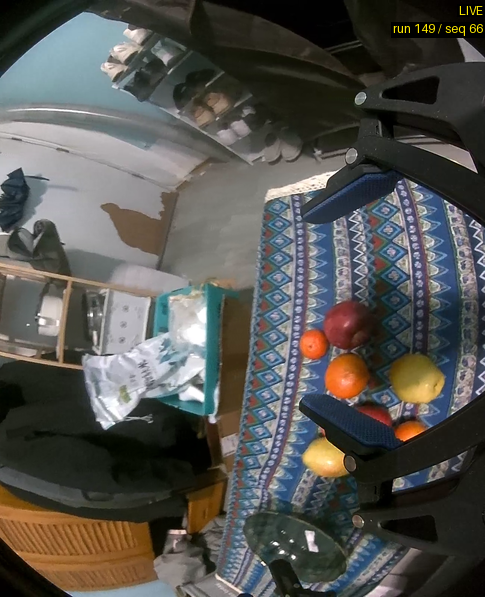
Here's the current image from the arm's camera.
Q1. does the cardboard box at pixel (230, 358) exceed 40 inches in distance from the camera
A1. no

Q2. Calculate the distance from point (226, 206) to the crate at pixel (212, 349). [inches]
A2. 37.8 inches

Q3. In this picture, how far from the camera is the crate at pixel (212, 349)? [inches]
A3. Roughly 23.0 inches from the viewpoint.

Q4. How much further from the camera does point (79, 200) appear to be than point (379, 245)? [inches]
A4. It's 34.2 inches farther away.

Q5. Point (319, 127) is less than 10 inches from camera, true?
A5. no

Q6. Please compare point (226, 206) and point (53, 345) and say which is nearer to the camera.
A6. The closer one is point (53, 345).

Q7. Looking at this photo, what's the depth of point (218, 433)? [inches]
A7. The depth is 31.1 inches.

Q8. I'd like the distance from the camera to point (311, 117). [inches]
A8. Roughly 23.7 inches.

